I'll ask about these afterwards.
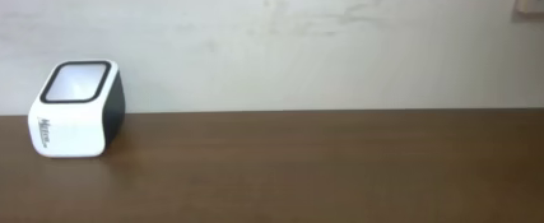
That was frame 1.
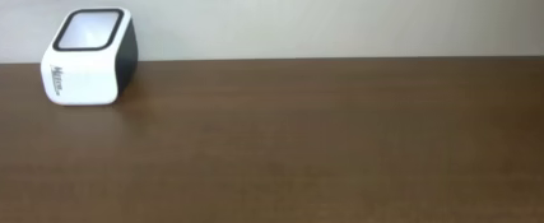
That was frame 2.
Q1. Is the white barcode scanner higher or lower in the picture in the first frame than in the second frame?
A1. Lower.

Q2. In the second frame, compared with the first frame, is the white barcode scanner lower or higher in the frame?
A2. Higher.

